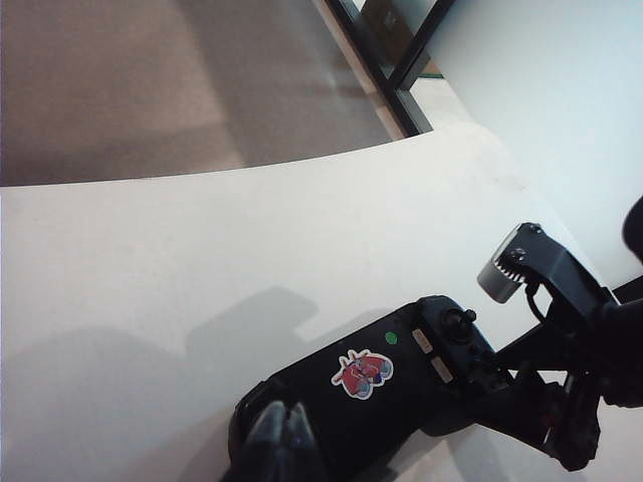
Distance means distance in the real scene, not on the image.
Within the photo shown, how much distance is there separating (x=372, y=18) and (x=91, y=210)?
1.685 m

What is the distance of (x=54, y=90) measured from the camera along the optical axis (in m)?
1.163

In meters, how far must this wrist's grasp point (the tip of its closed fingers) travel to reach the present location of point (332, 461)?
0.213

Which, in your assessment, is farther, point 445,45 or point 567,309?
point 445,45

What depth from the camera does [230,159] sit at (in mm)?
1279

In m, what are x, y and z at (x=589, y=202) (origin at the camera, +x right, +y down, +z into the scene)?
(0.662, -0.102, 1.171)

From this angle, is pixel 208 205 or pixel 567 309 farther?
pixel 208 205

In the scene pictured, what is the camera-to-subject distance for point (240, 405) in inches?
10.98

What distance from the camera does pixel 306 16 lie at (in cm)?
177.6

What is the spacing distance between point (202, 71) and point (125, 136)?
0.359m

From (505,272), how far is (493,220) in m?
0.249

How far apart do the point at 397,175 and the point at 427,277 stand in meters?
0.124

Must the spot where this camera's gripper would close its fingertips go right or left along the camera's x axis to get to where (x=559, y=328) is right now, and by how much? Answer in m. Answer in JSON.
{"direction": "right", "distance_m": 0.163}

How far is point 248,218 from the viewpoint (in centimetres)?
39.0

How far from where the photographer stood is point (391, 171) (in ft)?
1.635

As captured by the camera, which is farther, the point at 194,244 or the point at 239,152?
the point at 239,152

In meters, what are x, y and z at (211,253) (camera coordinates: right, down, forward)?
(-0.093, 0.009, 0.358)

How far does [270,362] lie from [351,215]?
0.169 m

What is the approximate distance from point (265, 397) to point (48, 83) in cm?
121.8

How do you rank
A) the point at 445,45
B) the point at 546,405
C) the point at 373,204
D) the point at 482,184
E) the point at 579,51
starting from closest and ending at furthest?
1. the point at 546,405
2. the point at 373,204
3. the point at 482,184
4. the point at 579,51
5. the point at 445,45

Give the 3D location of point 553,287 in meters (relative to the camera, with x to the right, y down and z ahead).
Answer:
(0.141, 0.029, 0.291)

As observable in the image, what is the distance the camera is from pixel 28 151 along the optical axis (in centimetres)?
105.9

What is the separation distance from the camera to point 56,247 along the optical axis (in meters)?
0.311

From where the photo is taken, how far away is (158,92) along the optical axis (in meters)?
1.294

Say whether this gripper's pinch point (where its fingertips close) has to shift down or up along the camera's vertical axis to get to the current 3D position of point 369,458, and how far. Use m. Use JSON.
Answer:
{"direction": "down", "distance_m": 0.101}

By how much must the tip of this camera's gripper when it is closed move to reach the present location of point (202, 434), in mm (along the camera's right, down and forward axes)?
(-72, 84, 196)

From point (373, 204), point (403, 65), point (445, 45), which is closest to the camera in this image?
point (373, 204)
